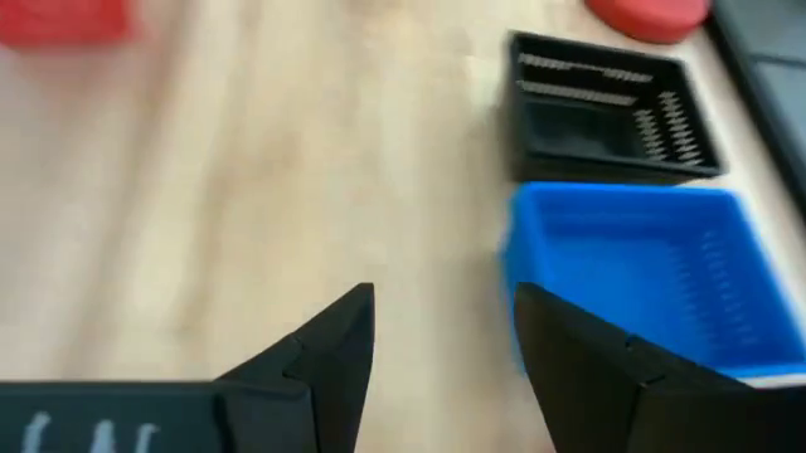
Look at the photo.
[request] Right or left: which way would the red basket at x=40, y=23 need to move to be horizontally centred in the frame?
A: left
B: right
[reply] B
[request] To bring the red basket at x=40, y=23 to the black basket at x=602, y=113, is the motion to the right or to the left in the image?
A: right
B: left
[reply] A
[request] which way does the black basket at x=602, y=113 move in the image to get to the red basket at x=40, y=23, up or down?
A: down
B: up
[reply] B
